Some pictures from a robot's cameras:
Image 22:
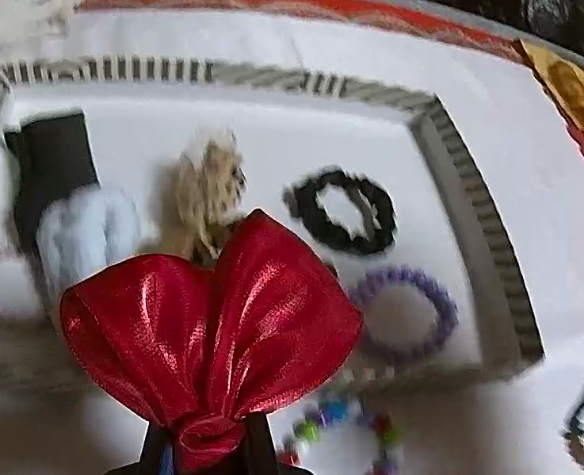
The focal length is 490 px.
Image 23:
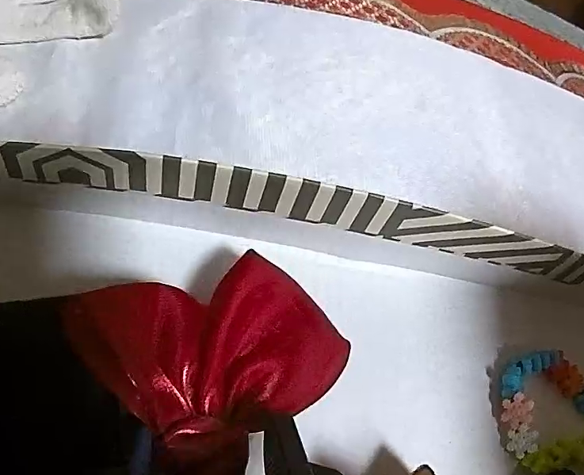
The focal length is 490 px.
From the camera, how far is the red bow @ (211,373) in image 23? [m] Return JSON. {"result_m": 0.121}
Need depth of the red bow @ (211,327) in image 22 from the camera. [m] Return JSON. {"result_m": 0.112}
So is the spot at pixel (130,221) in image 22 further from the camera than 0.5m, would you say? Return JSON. {"result": false}
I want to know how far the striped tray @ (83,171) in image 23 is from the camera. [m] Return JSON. {"result_m": 0.138}
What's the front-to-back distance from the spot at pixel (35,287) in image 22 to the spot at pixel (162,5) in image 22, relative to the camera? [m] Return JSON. {"result_m": 0.208}
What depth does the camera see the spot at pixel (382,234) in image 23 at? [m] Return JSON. {"result_m": 0.161}
